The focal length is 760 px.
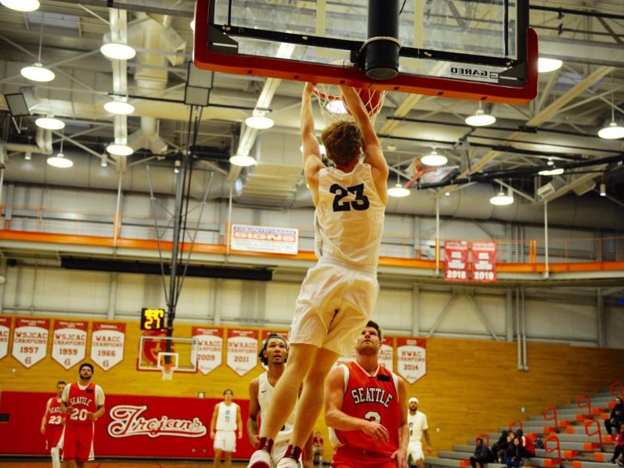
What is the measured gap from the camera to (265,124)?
1844 centimetres

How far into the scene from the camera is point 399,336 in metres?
26.2

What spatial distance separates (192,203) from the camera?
28316 millimetres

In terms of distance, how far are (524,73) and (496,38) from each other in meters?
0.28

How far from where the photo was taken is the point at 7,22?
19.8 m

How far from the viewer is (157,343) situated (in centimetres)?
2319

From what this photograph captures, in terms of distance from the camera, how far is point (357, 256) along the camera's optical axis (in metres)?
4.43

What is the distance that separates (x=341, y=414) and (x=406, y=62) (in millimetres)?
2448

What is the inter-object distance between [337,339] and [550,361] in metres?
25.0

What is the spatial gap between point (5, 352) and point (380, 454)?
68.6ft

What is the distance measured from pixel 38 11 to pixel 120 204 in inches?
379

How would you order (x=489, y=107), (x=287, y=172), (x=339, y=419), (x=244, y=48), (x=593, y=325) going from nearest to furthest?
(x=244, y=48) → (x=339, y=419) → (x=489, y=107) → (x=287, y=172) → (x=593, y=325)

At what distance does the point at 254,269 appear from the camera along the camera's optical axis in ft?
89.3

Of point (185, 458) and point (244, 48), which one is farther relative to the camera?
point (185, 458)

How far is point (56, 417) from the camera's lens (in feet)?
54.0

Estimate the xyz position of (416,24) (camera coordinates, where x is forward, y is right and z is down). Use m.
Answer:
(4.58, 0.63, -1.27)

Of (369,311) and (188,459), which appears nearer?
(369,311)

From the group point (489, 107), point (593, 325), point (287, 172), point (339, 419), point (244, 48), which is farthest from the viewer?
point (593, 325)

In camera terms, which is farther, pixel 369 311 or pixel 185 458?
pixel 185 458

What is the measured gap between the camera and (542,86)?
73.2 feet

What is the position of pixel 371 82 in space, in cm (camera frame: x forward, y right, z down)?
(440, 35, -88)

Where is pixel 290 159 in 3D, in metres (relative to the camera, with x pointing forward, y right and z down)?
(22.96, -0.67, -2.27)

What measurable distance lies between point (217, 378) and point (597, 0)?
1568 cm
